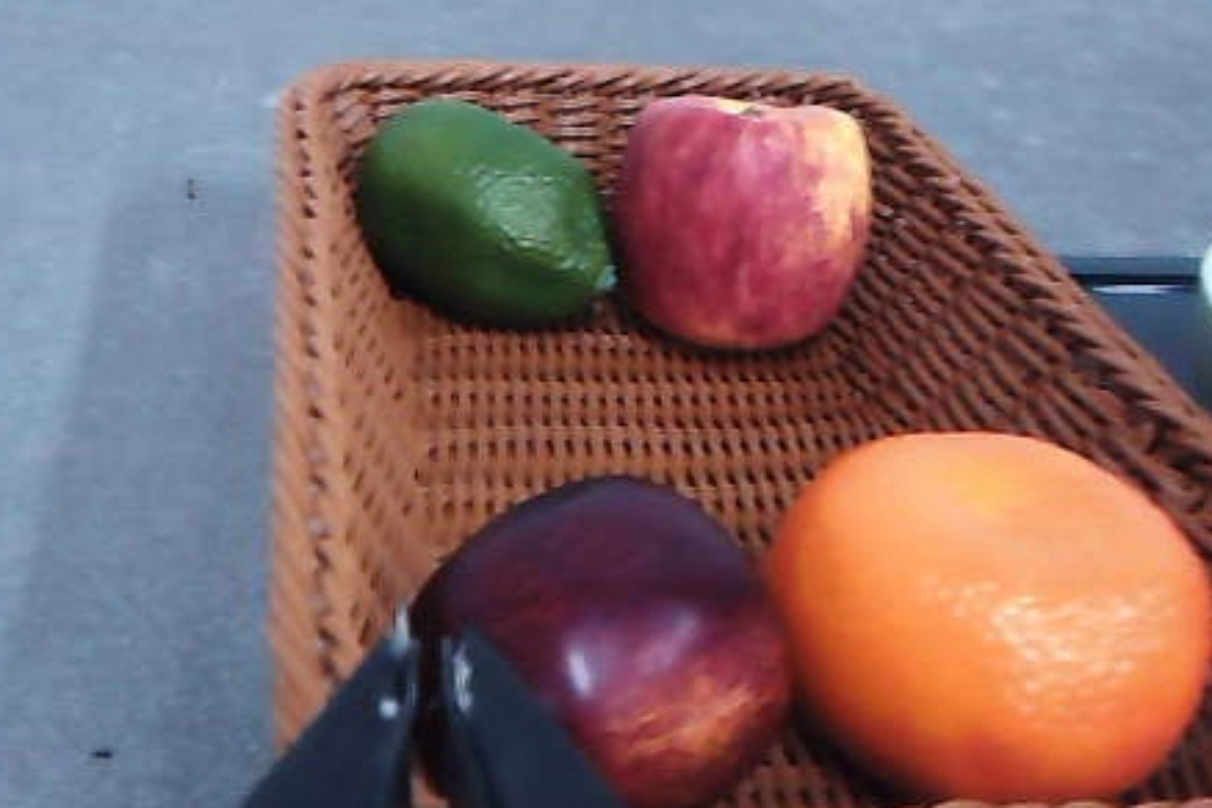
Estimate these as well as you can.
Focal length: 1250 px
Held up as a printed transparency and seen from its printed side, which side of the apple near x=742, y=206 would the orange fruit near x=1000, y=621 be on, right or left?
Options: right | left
right
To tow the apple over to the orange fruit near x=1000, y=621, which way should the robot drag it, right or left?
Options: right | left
right
